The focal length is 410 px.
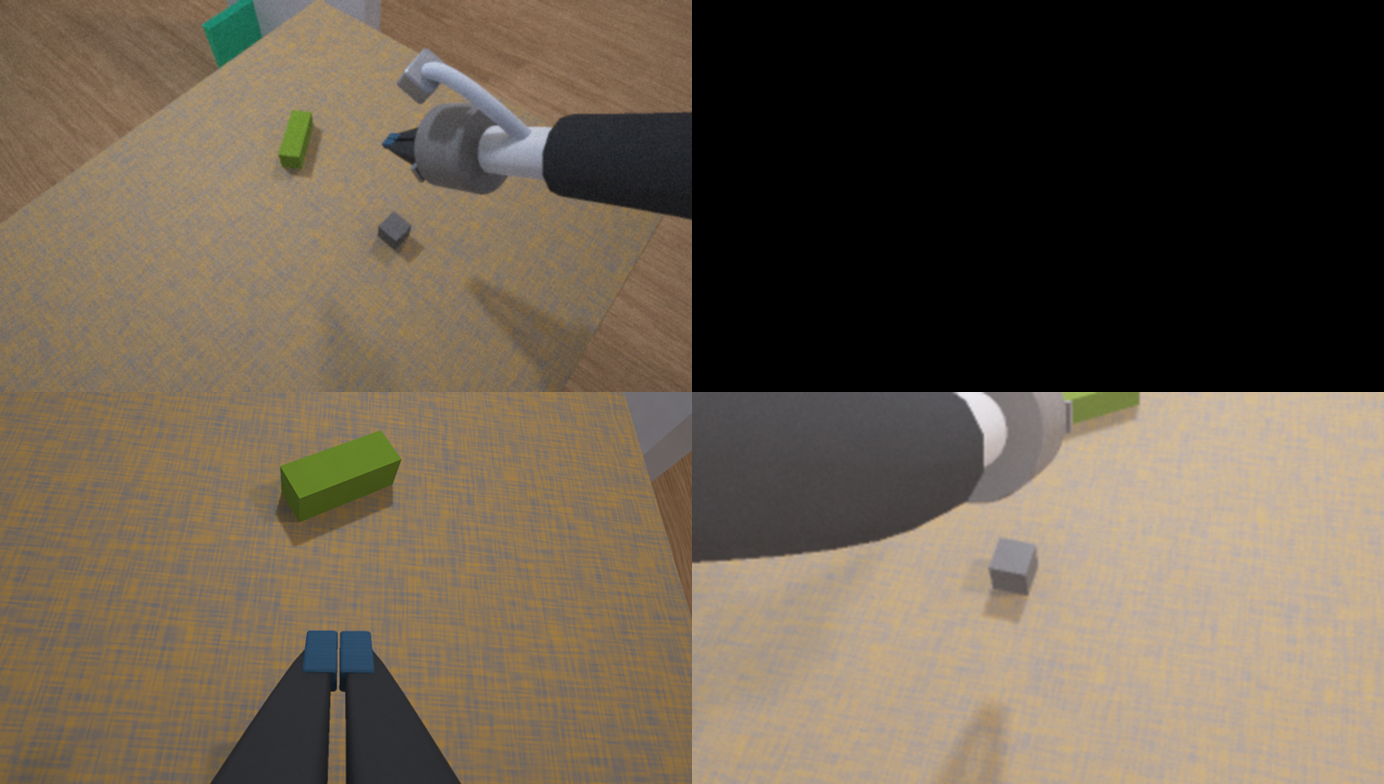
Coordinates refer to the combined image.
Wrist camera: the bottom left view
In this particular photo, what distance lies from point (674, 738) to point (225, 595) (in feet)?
1.147

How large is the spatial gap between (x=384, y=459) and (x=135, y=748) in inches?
10.74

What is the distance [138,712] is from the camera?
10.44 inches

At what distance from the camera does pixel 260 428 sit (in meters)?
0.368

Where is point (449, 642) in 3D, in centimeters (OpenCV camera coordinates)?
(7.9, 4.1, 30.9)

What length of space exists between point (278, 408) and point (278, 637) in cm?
22.2

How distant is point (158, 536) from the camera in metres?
0.315

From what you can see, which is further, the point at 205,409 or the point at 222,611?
the point at 205,409

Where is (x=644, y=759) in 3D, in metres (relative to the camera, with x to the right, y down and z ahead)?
(0.214, 0.123, 0.292)

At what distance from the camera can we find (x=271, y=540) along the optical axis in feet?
1.067

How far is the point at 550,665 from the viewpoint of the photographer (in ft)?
1.021

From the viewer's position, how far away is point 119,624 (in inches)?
11.24

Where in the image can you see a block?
(339, 474)

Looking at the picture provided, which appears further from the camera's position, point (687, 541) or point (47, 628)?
point (687, 541)

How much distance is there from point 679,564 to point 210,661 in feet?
5.639

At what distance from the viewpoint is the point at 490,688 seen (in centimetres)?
29.9

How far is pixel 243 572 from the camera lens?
312 mm

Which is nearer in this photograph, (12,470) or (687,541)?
(12,470)
